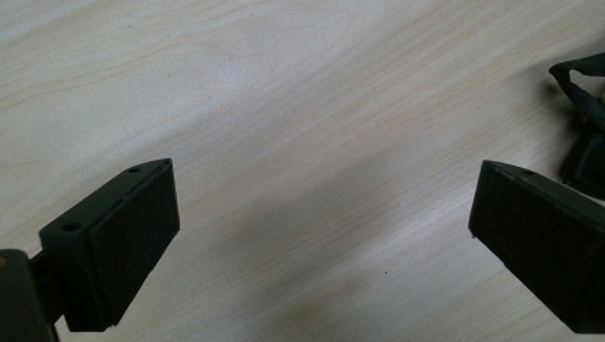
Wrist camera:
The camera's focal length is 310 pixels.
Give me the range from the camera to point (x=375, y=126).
roughly 13.4 centimetres
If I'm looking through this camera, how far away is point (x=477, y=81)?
roughly 13.7 centimetres
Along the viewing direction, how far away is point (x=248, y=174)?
roughly 13.0 centimetres
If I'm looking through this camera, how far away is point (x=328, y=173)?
roughly 13.2 centimetres
